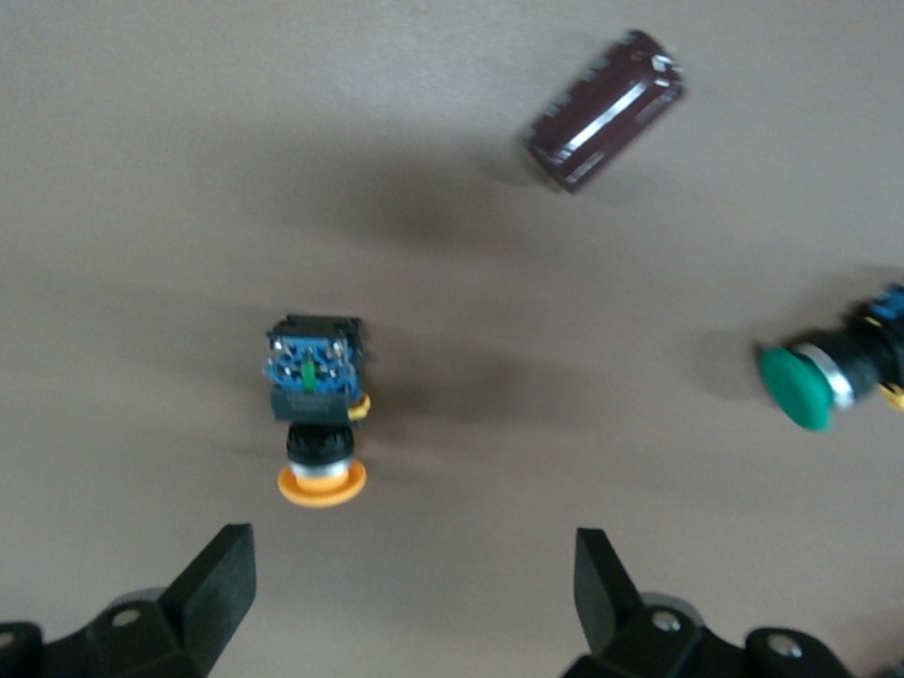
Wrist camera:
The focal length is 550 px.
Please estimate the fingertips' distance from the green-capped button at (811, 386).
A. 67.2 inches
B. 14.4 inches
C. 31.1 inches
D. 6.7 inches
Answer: D
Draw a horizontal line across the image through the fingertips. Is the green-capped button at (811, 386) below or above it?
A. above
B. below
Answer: A
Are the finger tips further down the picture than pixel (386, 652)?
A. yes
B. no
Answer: B
